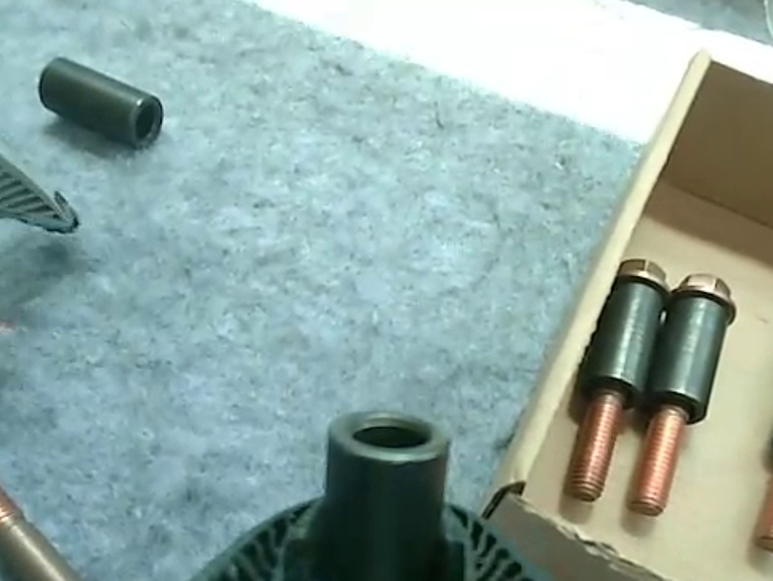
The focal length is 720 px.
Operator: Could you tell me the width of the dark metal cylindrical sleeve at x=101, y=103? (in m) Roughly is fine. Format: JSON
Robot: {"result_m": 0.02}
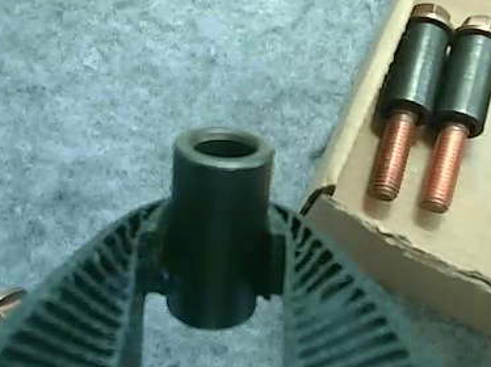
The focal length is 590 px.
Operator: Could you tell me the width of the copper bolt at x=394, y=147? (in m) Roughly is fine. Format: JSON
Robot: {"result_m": 0.01}
